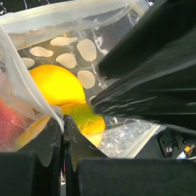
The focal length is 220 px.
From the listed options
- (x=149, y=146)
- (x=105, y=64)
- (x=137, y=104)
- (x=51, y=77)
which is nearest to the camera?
(x=137, y=104)

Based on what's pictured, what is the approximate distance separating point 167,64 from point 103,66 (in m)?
0.062

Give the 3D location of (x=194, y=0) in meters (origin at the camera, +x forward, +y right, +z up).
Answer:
(0.118, 0.050, 0.051)

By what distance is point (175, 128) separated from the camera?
13.6 centimetres

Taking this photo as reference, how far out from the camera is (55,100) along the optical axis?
0.260 metres

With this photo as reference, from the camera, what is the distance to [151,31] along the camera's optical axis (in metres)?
0.133

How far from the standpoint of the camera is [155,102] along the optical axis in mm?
124

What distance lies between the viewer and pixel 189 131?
131 mm

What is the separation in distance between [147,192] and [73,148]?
0.059m

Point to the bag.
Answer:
(72,21)

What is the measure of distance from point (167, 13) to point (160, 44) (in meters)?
0.021

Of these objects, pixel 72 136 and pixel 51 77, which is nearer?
pixel 72 136

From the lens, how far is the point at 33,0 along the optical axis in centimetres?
36.0

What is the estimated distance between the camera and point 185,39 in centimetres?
10.0

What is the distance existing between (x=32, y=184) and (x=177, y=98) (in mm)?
99

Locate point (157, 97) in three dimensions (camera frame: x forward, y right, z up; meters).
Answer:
(0.120, 0.031, 0.001)

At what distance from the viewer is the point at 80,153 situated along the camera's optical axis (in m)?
0.083

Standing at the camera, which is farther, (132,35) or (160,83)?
(132,35)
